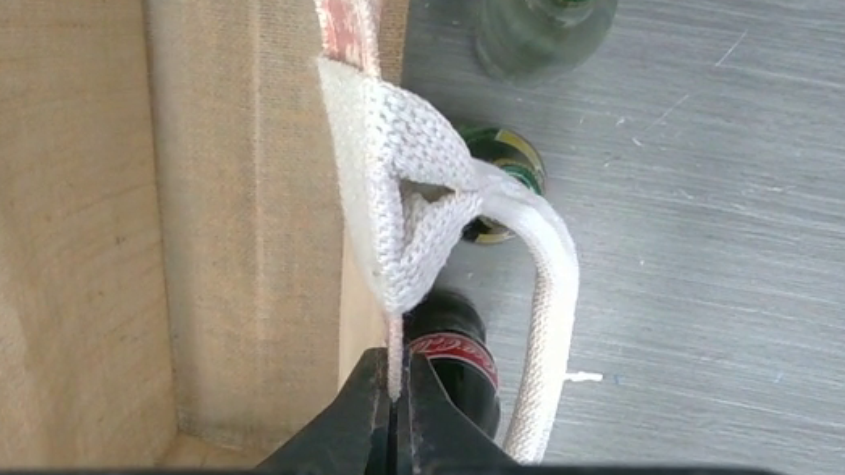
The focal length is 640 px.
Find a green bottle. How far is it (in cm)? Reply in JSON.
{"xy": [550, 4], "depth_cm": 27.4}
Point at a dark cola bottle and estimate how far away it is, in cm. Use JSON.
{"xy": [441, 327], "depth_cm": 36.2}
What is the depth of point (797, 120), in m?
0.412
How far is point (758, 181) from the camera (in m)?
0.422
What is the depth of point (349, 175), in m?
0.120
